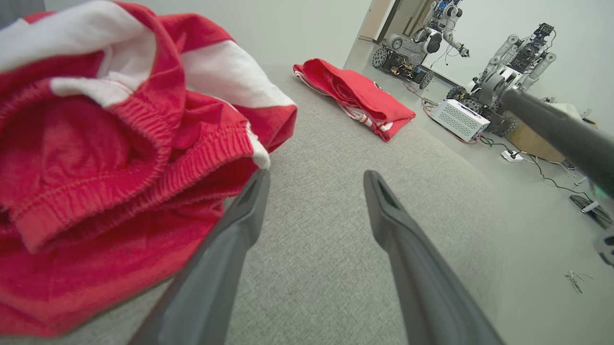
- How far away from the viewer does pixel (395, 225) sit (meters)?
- About 0.076 meters.
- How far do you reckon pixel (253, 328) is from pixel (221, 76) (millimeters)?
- About 133 millimeters.
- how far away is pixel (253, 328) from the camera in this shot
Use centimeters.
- About 11.6 centimeters.
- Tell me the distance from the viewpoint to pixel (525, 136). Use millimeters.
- About 2011 millimeters.
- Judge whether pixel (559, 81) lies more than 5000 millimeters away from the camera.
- No.
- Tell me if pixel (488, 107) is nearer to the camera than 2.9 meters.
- Yes.
